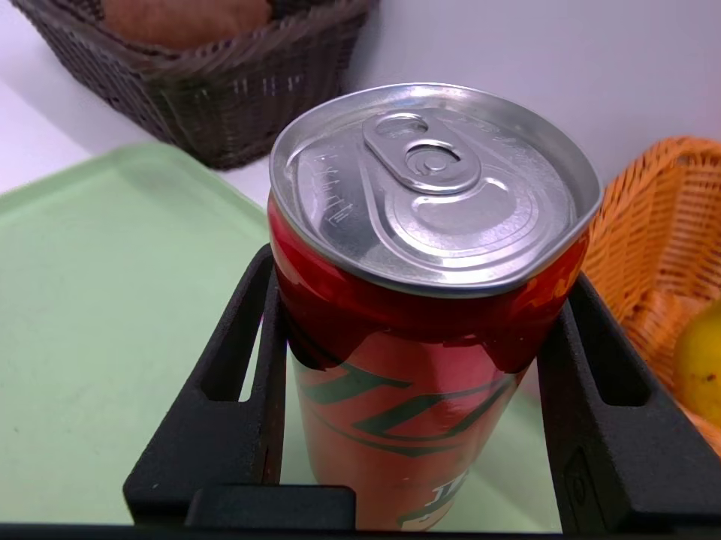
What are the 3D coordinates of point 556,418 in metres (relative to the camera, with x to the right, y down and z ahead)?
(0.039, 0.030, 0.097)

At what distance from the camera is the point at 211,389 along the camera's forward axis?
0.089 m

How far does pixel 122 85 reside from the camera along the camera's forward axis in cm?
34.3

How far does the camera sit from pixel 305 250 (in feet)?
0.284

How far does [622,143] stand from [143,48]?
296mm

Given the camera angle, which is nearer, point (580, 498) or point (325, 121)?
point (580, 498)

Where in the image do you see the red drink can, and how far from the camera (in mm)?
(404, 419), 104 mm

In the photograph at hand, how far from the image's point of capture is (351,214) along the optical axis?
0.294 feet

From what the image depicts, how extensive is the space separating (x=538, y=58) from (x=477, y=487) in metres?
0.263

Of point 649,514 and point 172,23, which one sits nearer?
point 649,514

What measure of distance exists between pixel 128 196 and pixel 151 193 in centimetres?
1.5

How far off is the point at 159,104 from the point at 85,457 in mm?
216

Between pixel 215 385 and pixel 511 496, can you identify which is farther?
pixel 511 496

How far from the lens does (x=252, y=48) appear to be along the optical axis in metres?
0.289

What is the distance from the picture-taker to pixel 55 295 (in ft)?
0.897

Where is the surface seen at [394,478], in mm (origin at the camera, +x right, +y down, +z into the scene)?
(9, 54, 124)

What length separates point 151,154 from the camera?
0.367 meters

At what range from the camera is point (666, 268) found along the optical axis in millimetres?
290
